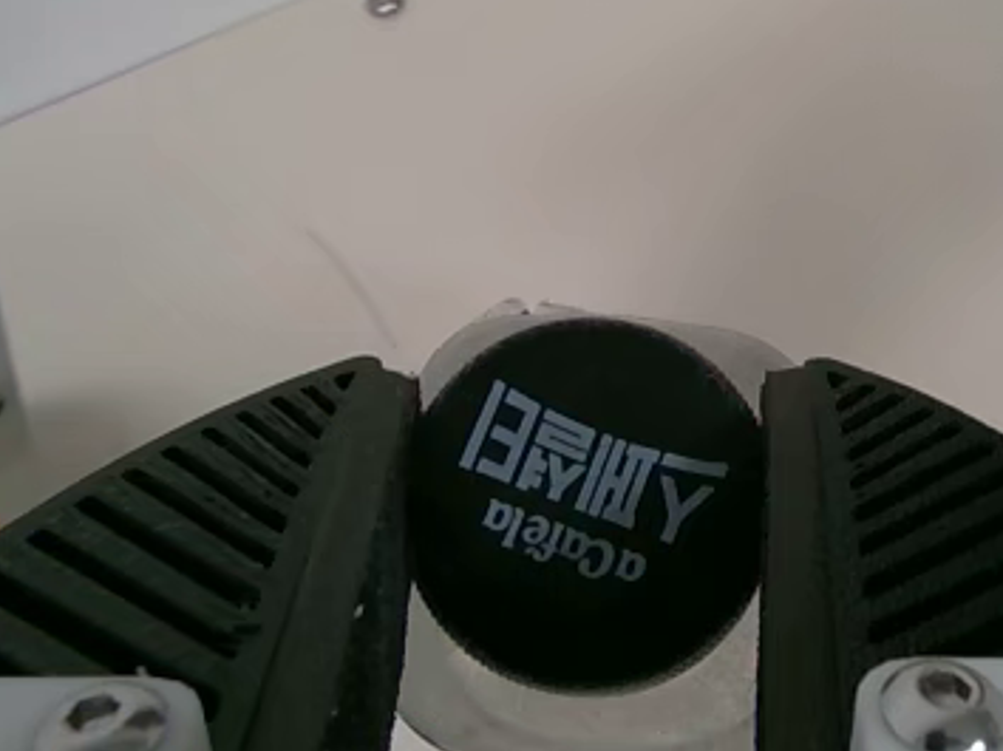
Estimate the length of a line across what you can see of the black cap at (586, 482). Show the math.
Real span ≈ 3.7 cm
Endpoints: (586, 321), (586, 687)
Span in the image = 687 − 321 = 366 px
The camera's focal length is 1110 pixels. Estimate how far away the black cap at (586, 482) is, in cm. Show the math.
Depth = focal length × real span / span in the image = 1110 × 3.7 / 366 = 11.2 cm
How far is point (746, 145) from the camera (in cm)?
40.1
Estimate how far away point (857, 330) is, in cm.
36.9
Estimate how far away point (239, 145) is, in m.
0.414
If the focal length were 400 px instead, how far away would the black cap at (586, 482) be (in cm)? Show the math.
Depth = focal length × real span / span in the image = 400 × 3.7 / 366 = 4.0 cm
